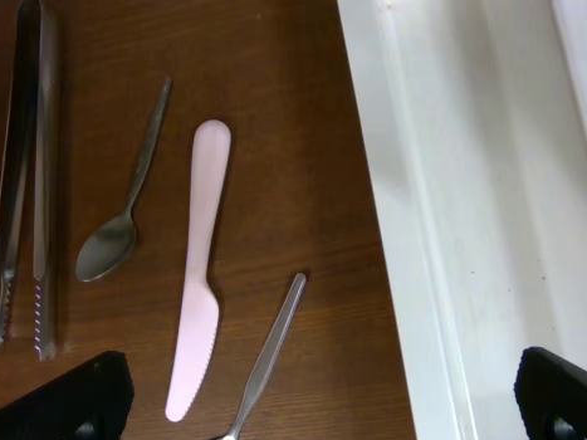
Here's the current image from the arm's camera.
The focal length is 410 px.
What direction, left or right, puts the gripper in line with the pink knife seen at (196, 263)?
left
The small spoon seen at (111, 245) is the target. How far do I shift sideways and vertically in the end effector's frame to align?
left by 13.4 centimeters, down by 4.9 centimeters
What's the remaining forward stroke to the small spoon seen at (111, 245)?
15.1 centimeters
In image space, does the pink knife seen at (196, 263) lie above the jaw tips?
yes
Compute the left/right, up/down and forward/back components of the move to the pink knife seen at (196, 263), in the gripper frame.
left by 7.7 centimeters, down by 5.3 centimeters, forward by 13.6 centimeters
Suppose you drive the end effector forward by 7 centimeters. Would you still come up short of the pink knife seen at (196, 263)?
yes
